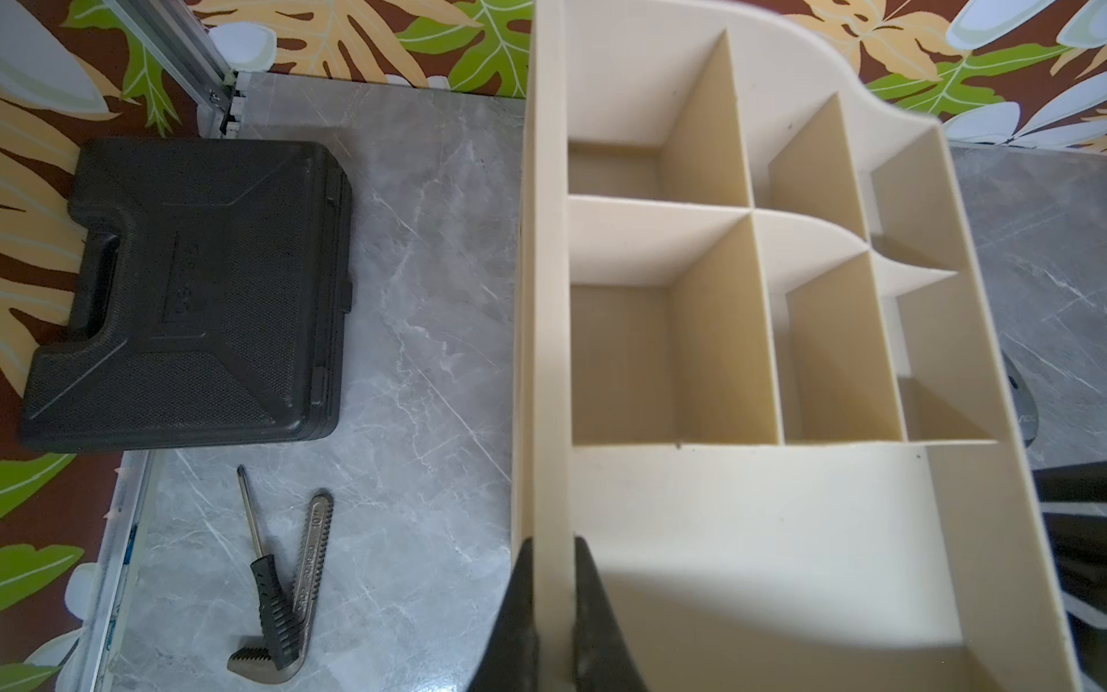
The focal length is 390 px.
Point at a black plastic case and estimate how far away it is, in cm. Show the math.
Location: (198, 354)
Endpoints: (184, 446), (190, 139)
Size in pixels = √((190 - 184)² + (446 - 139)²) = 307 px
Real size ≈ 22.8 cm
Depth = focal length · real size / size in pixels = 390 · 22.8 / 307 = 29.0 cm
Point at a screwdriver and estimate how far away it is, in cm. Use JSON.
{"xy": [274, 606], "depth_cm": 28.7}
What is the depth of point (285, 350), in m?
0.286
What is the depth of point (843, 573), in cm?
14.8
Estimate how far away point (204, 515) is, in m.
0.313
